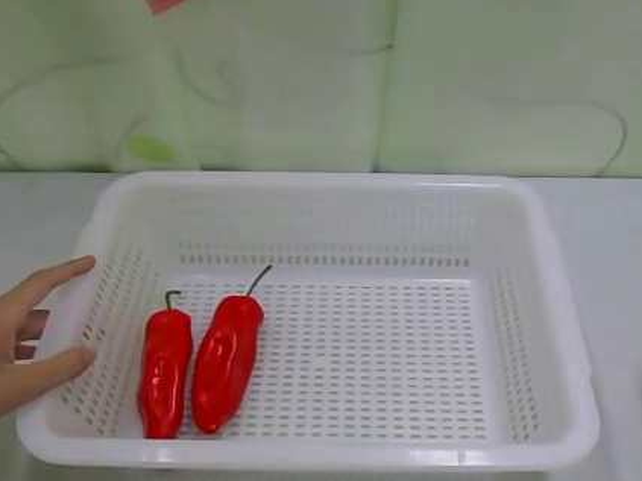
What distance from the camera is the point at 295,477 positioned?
1.701 ft

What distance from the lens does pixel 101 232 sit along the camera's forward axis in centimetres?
56.7

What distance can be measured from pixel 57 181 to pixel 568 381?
0.552 m

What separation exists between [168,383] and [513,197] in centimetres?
30.3

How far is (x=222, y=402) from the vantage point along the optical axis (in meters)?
0.536

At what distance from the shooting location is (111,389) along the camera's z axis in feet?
1.771

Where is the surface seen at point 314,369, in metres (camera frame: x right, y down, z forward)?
(-0.005, 0.112, 0.587)

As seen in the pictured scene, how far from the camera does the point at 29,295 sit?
48.1 centimetres

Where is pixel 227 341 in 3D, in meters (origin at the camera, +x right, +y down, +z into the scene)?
(-0.070, 0.084, 0.566)

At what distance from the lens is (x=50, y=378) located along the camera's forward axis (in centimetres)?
45.7

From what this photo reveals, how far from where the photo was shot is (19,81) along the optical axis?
2.315 feet

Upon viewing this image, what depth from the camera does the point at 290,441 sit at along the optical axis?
538 millimetres

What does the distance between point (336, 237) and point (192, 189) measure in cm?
12.9

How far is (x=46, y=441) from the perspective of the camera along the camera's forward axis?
1.471ft

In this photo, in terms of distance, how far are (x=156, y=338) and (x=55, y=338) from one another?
87 mm

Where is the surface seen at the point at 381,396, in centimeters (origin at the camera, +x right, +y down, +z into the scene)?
(4.6, 13.2, 56.6)
